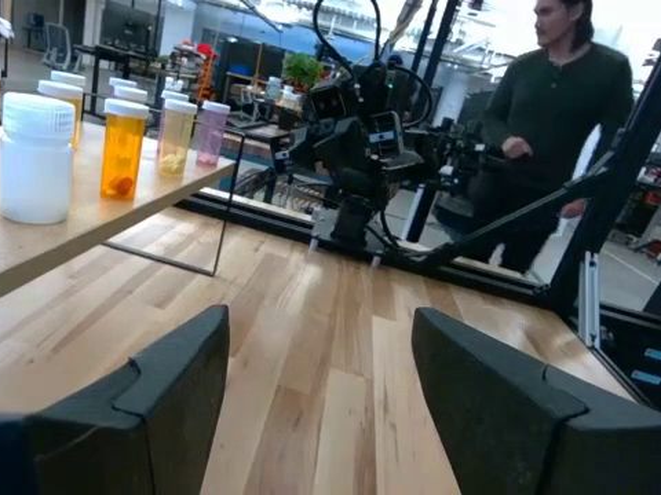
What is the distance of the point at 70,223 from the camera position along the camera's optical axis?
0.231 m

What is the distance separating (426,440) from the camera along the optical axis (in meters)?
0.377

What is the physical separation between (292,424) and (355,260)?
419 millimetres

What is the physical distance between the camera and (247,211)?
2.626 feet

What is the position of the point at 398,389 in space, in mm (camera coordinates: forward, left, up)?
(434, -64, -137)

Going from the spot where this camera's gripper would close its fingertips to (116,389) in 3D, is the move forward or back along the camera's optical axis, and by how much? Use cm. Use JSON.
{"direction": "back", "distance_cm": 4.8}

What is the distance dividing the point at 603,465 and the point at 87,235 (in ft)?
0.783

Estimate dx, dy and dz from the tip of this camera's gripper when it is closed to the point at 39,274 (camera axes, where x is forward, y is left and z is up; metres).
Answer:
(0.082, 0.133, 0.008)

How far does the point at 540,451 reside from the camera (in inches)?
2.56

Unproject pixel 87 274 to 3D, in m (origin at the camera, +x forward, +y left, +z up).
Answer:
(0.467, 0.268, -0.030)

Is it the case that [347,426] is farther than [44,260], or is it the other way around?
[347,426]

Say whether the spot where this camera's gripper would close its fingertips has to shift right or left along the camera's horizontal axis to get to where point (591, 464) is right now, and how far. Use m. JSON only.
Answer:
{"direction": "right", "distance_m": 0.032}

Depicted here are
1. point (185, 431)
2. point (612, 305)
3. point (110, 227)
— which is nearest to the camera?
point (185, 431)

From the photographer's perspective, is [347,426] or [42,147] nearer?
[42,147]

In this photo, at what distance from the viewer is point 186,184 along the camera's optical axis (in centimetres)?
36.0

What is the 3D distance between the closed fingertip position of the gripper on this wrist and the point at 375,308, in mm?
487

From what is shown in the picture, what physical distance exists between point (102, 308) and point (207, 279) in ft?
0.460

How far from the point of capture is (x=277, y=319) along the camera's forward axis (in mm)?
492

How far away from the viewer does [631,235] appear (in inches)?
158.65

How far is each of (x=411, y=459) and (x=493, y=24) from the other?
3492 millimetres

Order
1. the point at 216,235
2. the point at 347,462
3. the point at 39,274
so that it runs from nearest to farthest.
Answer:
the point at 39,274, the point at 347,462, the point at 216,235

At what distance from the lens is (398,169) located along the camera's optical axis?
1.847 feet

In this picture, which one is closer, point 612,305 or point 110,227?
point 110,227

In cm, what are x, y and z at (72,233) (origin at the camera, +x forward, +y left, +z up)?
(22.0, 13.4, 0.8)

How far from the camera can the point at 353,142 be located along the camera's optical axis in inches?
22.90

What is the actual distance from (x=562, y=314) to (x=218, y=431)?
0.634 meters

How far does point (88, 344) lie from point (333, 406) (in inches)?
8.54
